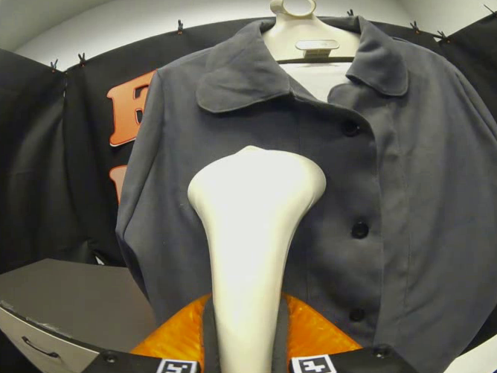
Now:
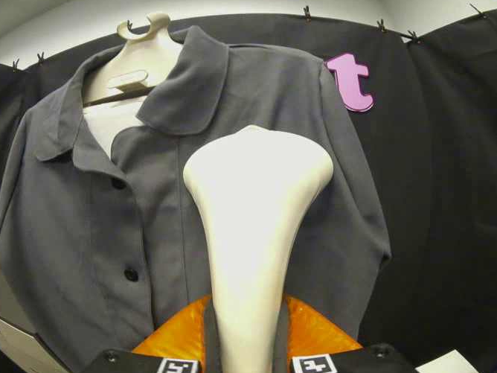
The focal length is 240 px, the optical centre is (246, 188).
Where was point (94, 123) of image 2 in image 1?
[304, 83]
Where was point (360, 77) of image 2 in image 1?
hidden
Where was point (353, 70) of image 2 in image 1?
hidden
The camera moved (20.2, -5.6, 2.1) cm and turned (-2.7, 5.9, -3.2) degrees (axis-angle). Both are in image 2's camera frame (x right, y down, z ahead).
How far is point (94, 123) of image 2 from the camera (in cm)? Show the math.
In image 1: (304, 83)
Lens distortion: too large to triangulate
Depth: about 20.3 cm
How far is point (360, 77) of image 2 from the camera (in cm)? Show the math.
In image 1: hidden, so can't triangulate
Depth: about 77.2 cm
